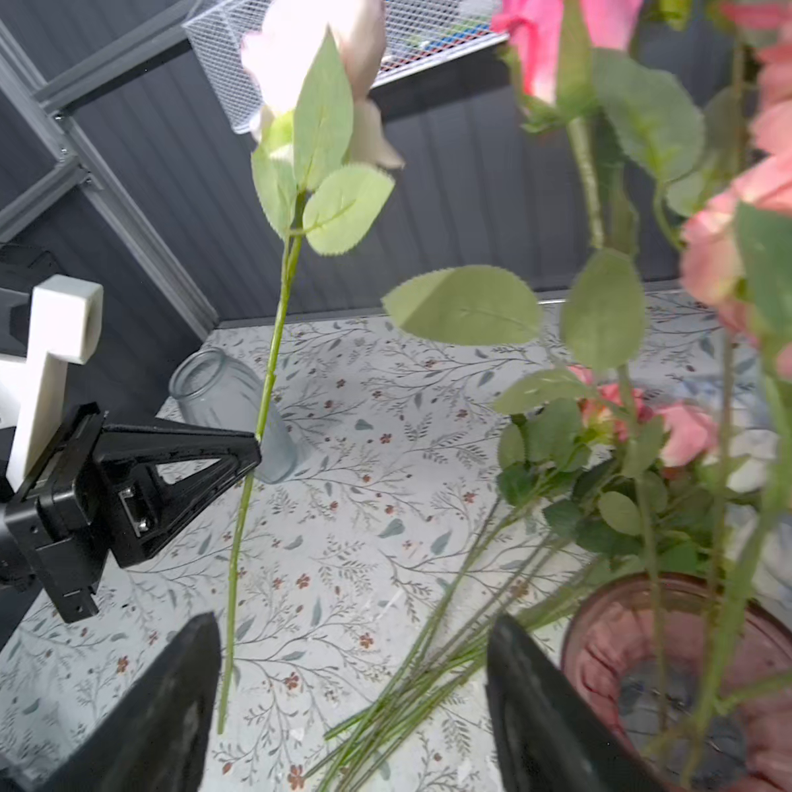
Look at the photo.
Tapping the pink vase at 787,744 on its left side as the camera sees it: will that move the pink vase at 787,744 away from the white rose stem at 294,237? yes
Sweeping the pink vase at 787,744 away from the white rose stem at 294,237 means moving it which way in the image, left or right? right
